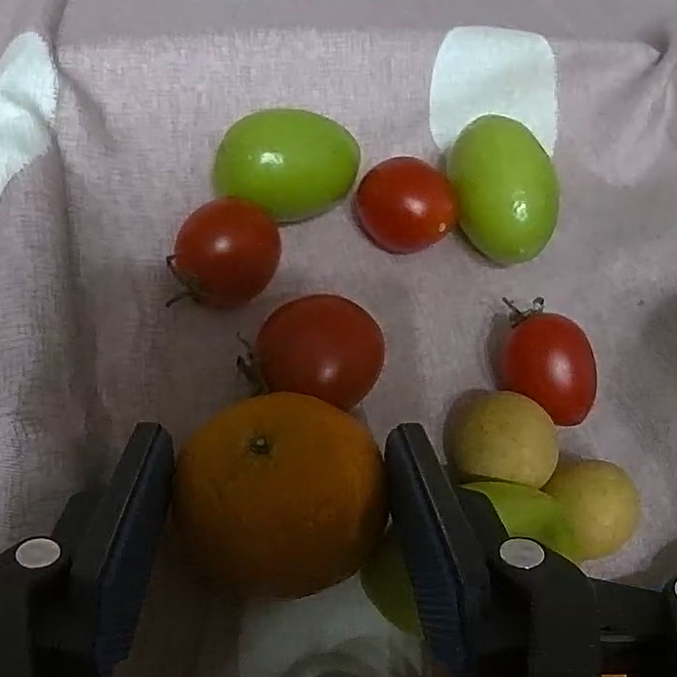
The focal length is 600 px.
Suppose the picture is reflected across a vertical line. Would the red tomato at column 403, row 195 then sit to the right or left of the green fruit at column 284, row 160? left
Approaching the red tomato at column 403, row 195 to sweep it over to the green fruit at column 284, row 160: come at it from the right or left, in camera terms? right
